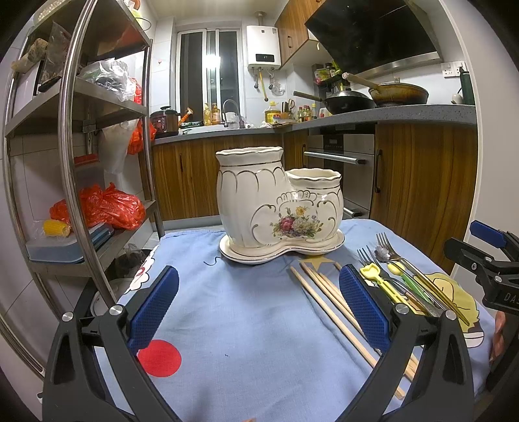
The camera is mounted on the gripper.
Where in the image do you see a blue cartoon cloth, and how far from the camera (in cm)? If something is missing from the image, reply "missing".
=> (x=243, y=308), 19 cm
